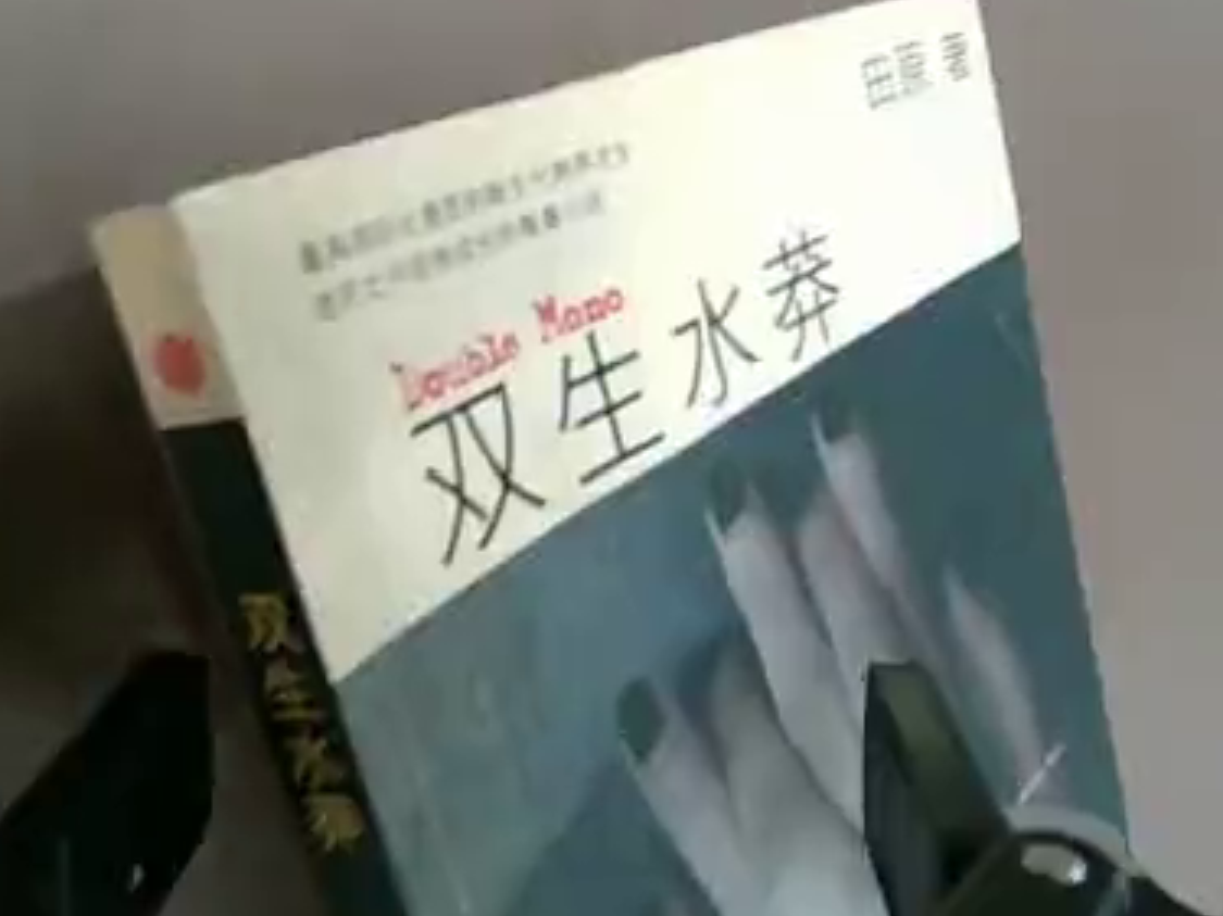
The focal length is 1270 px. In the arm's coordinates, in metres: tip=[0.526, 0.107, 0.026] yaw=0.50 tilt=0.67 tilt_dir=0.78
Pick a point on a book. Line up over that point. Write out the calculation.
Book: pixel (598, 412)
Where the gripper would land: (542, 692)
Offset right in the image ≈ 0.005 m
Offset up in the image ≈ 0.035 m
Image right, in the arm's axes = (cos(yaw), sin(yaw)) = (cos(0.50), sin(0.50)) = (0.878, 0.479)
Image up, in the arm's axes = (-sin(yaw), cos(yaw)) = (-0.479, 0.878)
Move = offset right * image right + offset up * image up = 0.005 * (0.878, 0.479) + 0.035 * (-0.479, 0.878) = (-0.012, 0.033) m
New position = tip + move = (0.526, 0.107) + (-0.012, 0.033) = (0.514, 0.140) m
Length of the move = sqrt((-0.012)^2 + 0.033^2) = 0.035 m
Already lined up (within 0.02 m)? 0.035 >= 0.02, so no
